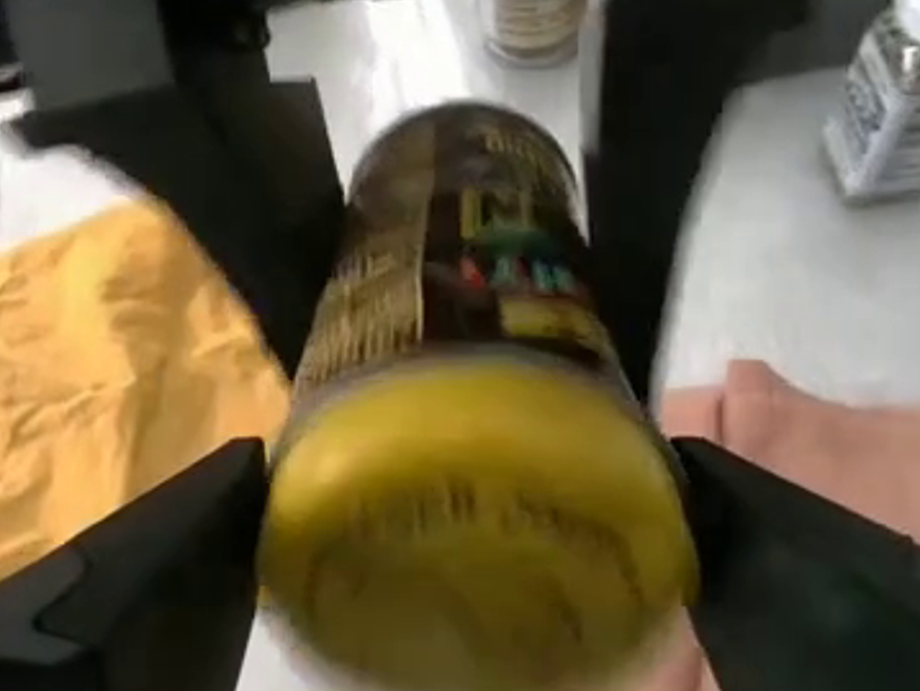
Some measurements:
- How far off is the lid at 468,520 from the hand's fingertips? Roughly is fine.
- 1 in
